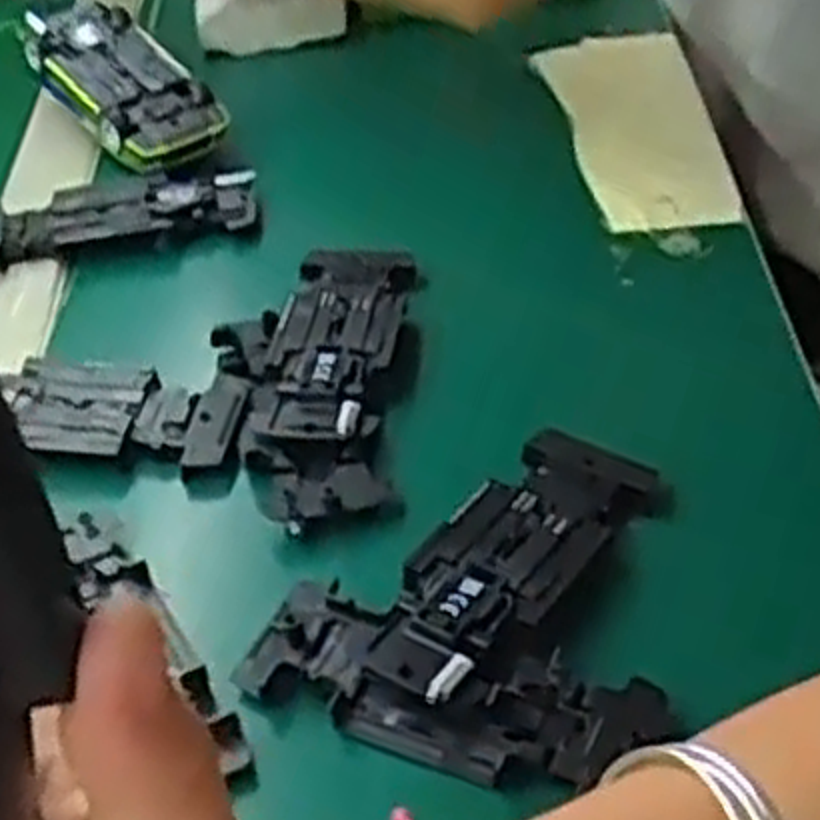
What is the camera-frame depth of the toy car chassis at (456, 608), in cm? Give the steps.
Edge pixels: (240, 690), (663, 690)
Physical size across the view: about 13.5 cm
Apparent size = 663 - 240 = 423 px
Focal length: about 1420 px
Depth = focal length * physical size / apparent size = 1420 * 13.5 / 423 = 45.3 cm
